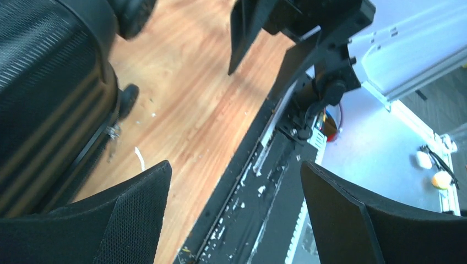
Which wording, farther from or closer to, turns 'the luggage at pixel [64, 102] is ___ the lens than the wheel at pixel [130, 93]' into a correct statement? Return JSON.

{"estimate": "closer to"}

In a depth map coloured red for near and blue for far, would the wheel at pixel [130, 93] be bluer than the luggage at pixel [64, 102]? Return JSON.

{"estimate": "yes"}

